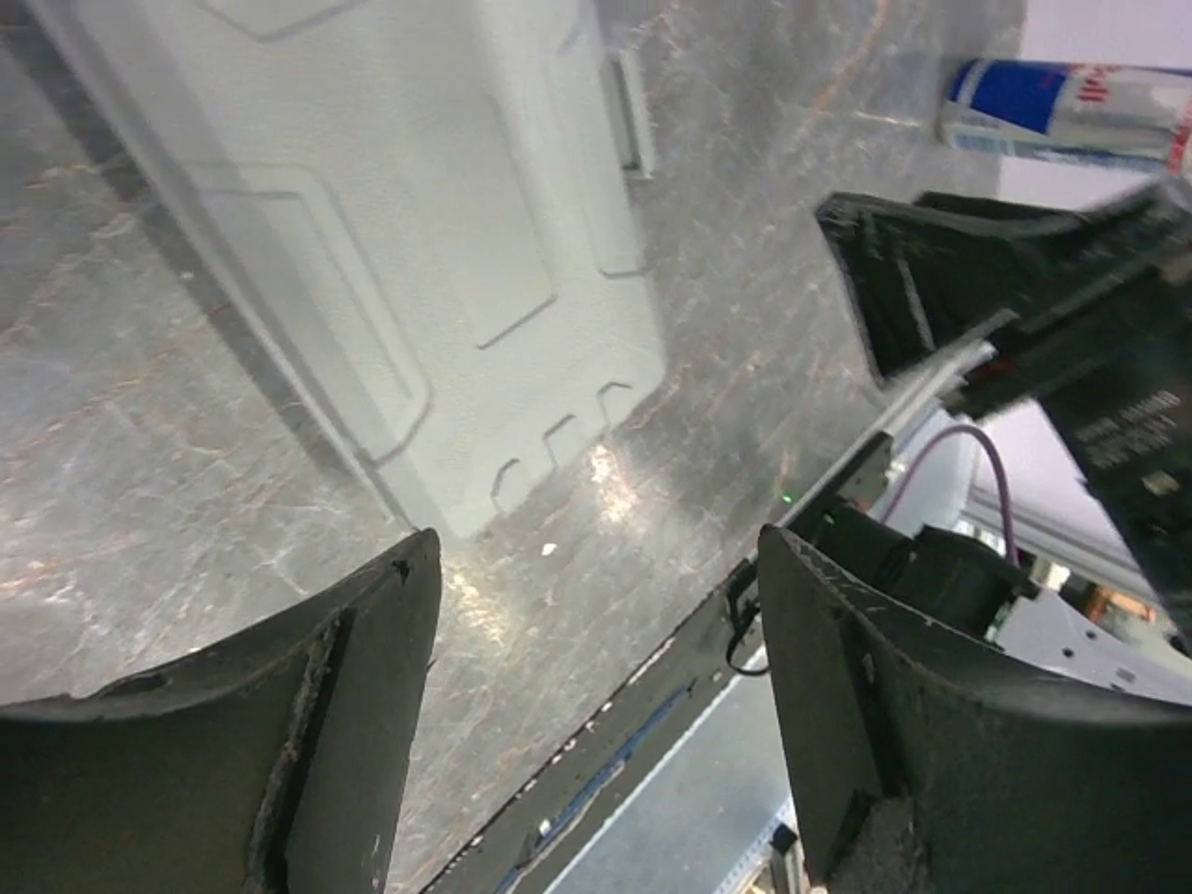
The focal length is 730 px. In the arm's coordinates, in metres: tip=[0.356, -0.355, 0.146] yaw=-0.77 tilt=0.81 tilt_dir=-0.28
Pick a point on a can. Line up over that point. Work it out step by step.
Can: pixel (1081, 116)
Where the gripper would land: (389, 408)
Gap right in the picture ≈ 0.410 m
Gap up in the picture ≈ 0.055 m
Picture right, in the arm's axes = (cos(yaw), sin(yaw)) = (cos(-0.77), sin(-0.77)) = (0.718, -0.696)
Picture up, in the arm's axes = (-sin(yaw), cos(yaw)) = (0.696, 0.718)
Move = gap right × picture right + gap up × picture up = 0.410 × (0.718, -0.696) + 0.055 × (0.696, 0.718) = (0.333, -0.246) m
Goal = tip + move = (0.356, -0.355) + (0.333, -0.246) = (0.689, -0.601) m
Distance to move = √(0.333² + (-0.246)²) = 0.414 m
Lined up before the move (within 0.02 m)? 0.414 ≥ 0.02, so no
